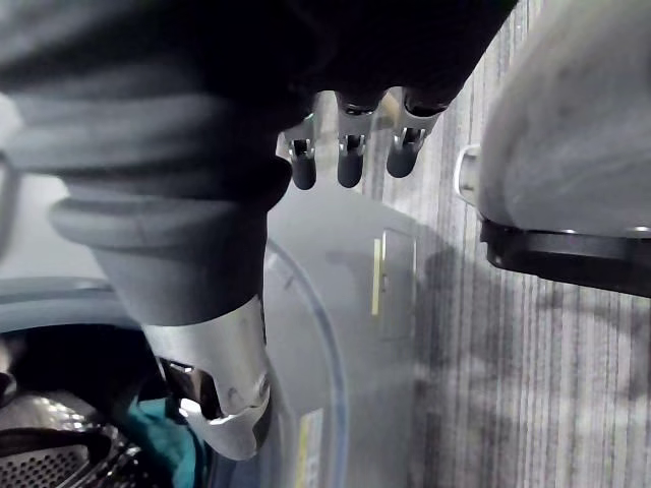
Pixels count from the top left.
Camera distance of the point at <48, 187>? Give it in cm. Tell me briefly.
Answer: It's 15.8 cm away.
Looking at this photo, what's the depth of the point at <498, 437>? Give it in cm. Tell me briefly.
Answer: 41.0 cm, roughly.
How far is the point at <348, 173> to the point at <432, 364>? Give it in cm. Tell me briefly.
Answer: Approximately 40.5 cm.
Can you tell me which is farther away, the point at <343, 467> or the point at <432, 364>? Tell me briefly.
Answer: That would be the point at <432, 364>.
